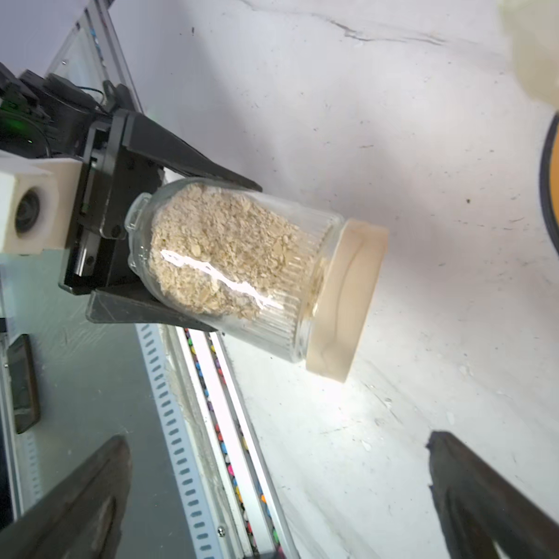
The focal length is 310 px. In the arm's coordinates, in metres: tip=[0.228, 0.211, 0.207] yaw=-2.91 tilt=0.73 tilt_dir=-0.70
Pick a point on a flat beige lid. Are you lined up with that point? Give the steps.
Flat beige lid: pixel (348, 299)
Going straight down, the gripper lands at: (387, 361)
Gap right in the image ≈ 0.011 m, ignoring height (the point only appears left of the landing spot because of the viewpoint)
Gap up in the image ≈ 0.045 m
Image right, in the arm's axes = (cos(yaw), sin(yaw)) = (cos(-2.91), sin(-2.91)) = (-0.973, -0.230)
Image up, in the arm's axes = (-sin(yaw), cos(yaw)) = (0.230, -0.973)
Move = gap right * image right + gap up * image up = 0.011 * (-0.973, -0.230) + 0.045 * (0.230, -0.973) = (0.000, -0.046) m
Target = tip + move = (0.228, 0.211) + (0.000, -0.046) = (0.228, 0.165) m
Distance to move = sqrt(0.000^2 + (-0.046)^2) = 0.046 m
Lined up (within 0.02 m)? 0.046 >= 0.02, so no
